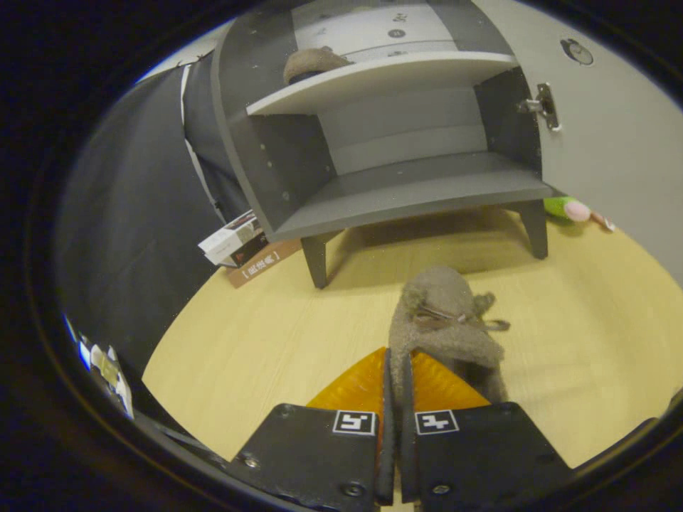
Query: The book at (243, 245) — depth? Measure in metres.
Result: 0.487m
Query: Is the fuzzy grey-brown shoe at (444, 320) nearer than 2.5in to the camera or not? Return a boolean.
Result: false
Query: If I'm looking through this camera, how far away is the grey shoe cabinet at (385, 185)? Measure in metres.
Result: 0.322m
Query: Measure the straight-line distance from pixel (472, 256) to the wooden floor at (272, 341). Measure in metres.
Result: 0.332m
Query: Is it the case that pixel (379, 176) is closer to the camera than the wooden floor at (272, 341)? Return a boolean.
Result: false
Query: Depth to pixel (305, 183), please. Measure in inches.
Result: 15.0in
